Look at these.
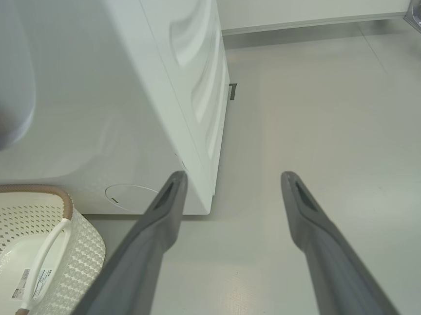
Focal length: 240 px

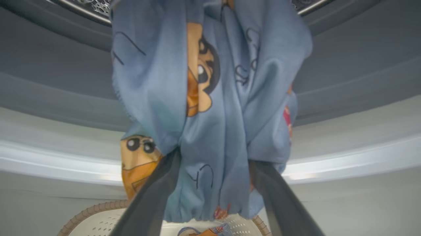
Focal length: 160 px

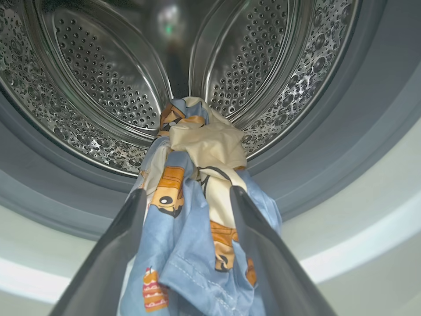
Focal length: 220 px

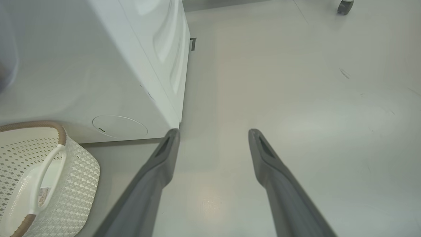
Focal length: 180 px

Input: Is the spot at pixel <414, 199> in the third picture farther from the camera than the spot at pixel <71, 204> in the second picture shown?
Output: No
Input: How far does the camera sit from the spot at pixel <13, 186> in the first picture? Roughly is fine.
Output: 41 cm
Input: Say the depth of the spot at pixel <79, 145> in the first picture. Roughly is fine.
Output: 31 cm
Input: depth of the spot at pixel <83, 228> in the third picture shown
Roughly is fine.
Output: 16 cm
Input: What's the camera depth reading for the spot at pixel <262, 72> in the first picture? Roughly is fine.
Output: 81 cm
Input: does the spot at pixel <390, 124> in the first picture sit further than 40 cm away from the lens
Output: Yes
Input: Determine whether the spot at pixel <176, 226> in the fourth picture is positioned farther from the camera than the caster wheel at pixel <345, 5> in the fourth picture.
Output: No
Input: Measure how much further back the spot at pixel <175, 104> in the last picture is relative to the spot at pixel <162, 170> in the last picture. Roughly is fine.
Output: 35 cm
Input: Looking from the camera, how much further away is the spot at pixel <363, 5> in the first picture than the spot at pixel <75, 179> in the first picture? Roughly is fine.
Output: 37 cm
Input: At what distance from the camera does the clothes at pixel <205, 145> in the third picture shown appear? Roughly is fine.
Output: 18 cm
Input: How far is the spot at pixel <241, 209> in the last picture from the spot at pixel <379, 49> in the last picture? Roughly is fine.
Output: 65 cm
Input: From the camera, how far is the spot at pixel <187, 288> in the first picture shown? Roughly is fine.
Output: 38 cm
